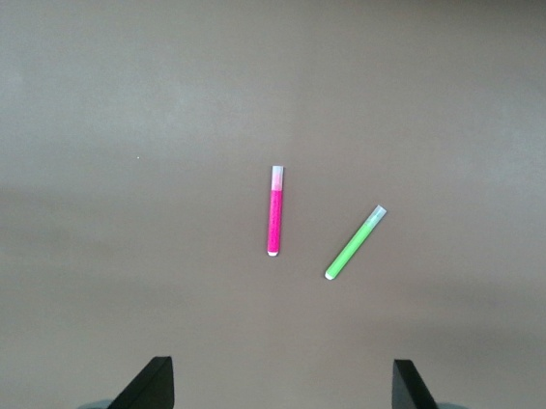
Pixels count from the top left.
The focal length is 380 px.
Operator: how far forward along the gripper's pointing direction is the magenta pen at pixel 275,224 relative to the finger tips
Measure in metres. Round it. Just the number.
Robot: 0.40
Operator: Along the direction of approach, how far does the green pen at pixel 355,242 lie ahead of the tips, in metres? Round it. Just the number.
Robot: 0.39
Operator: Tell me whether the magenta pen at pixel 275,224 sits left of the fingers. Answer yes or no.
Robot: yes
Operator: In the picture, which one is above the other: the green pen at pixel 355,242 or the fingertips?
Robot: the green pen at pixel 355,242
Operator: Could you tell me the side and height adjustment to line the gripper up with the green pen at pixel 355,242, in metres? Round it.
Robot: 0.08 to the right, 0.00 up
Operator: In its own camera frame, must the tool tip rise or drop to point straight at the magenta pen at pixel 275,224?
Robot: up
